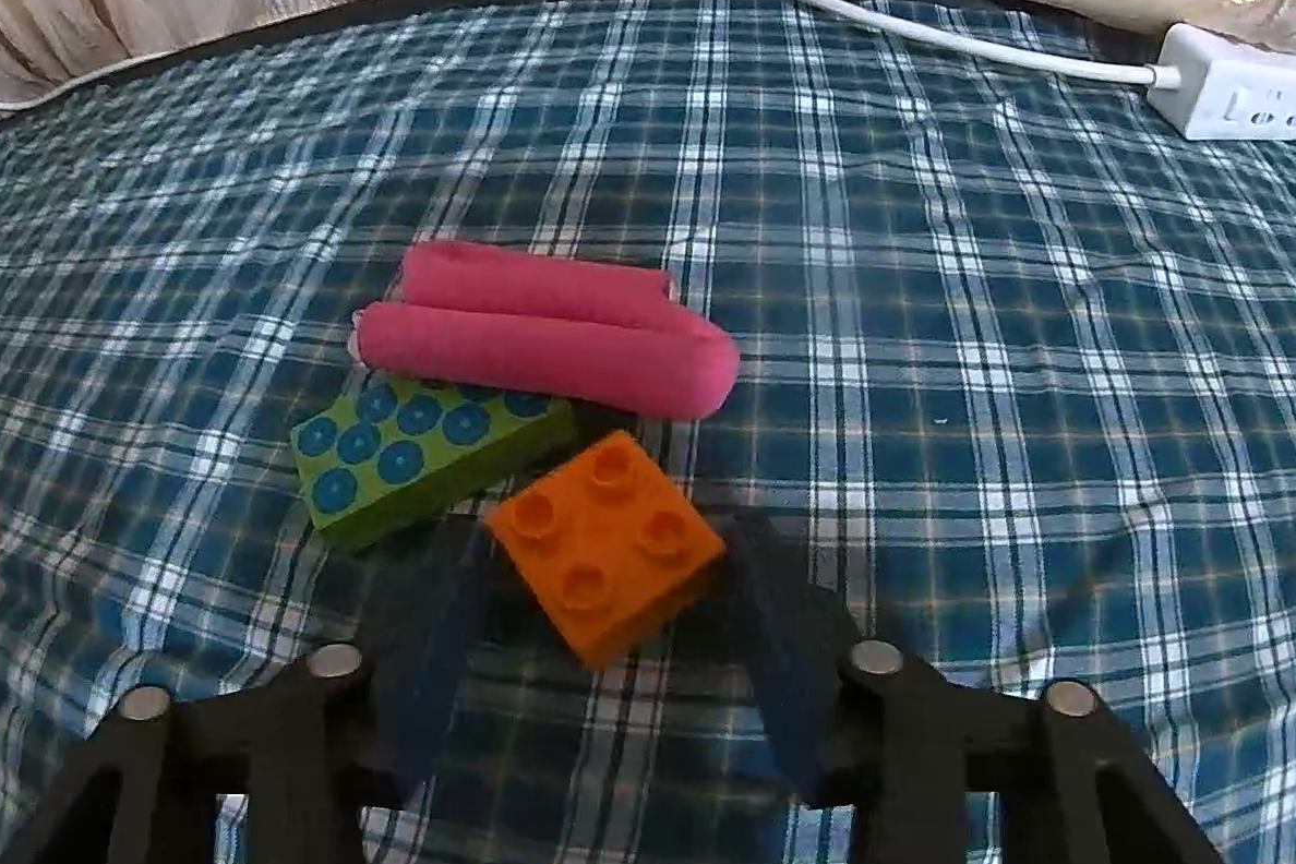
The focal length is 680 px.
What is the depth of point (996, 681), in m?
0.102
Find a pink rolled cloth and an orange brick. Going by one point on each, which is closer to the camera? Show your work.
Pink rolled cloth: at (547, 342), depth ≈ 13.4 cm
Orange brick: at (607, 543), depth ≈ 11.1 cm
Comparison: 11.1 < 13.4
Closer to the camera: orange brick
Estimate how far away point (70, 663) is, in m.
0.117
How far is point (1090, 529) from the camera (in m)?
0.116
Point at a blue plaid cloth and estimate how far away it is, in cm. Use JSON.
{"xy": [1043, 407], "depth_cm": 13.7}
